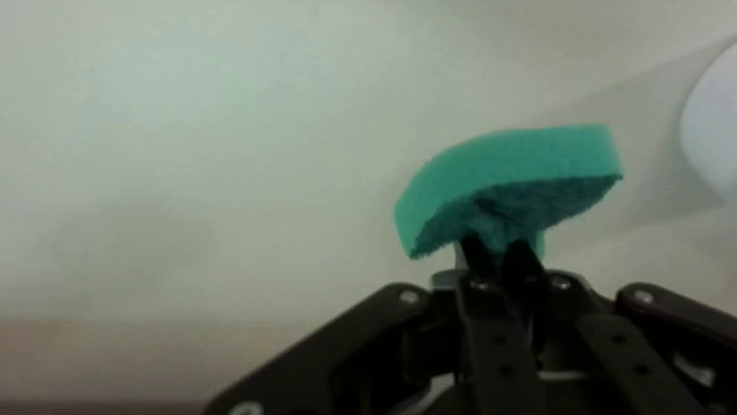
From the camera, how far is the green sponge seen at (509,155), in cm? 12.1 centimetres
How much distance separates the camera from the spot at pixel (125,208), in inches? 11.9 inches
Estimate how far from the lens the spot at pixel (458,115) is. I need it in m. 0.253 metres
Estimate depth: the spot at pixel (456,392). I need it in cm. 9.2 centimetres
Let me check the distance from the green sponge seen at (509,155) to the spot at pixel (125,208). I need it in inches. 10.0 inches
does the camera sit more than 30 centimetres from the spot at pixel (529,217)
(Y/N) N
